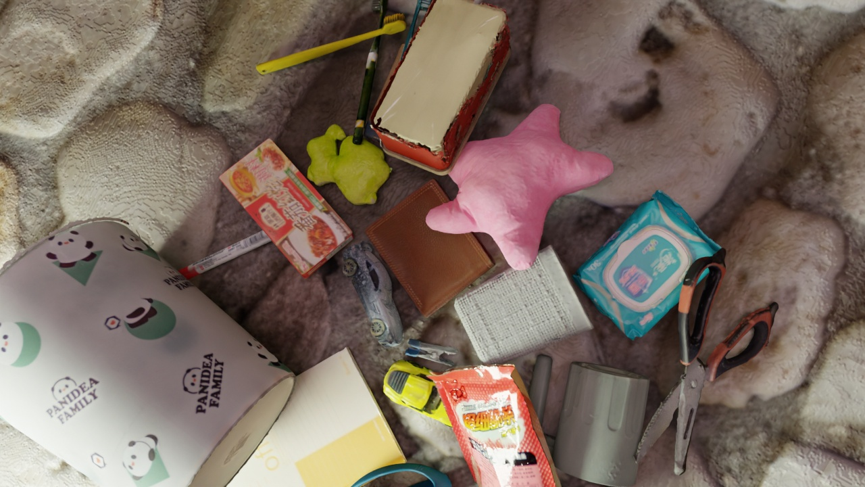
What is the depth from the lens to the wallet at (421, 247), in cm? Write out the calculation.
Opposite edges: (398, 203), (460, 292)
Real size across the line of sight ≈ 12.0 cm
Apparent size = √((460 - 398)² + (292 - 203)²) = 108 px
Focal length ≈ 620 px
Depth = focal length · real size / apparent size = 620 · 12.0 / 108 = 68.9 cm
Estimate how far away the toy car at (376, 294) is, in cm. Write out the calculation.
Opposite edges: (352, 244), (398, 345)
Real size across the line of sight ≈ 12.2 cm
Apparent size = √((398 - 352)² + (345 - 244)²) = 111 px
Depth = focal length · real size / apparent size = 620 · 12.2 / 111 = 68.1 cm
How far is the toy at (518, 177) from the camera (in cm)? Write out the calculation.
Opposite edges: (552, 104), (440, 232)
Real size across the line of sight ≈ 17.6 cm
Apparent size = √((552 - 440)² + (232 - 104)²) = 170 px
Depth = focal length · real size / apparent size = 620 · 17.6 / 170 = 64.2 cm
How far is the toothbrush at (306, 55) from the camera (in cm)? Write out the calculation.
Opposite edges: (255, 68), (404, 20)
Real size across the line of sight ≈ 17.9 cm
Apparent size = √((404 - 255)² + (68 - 20)²) = 157 px
Depth = focal length · real size / apparent size = 620 · 17.9 / 157 = 70.7 cm
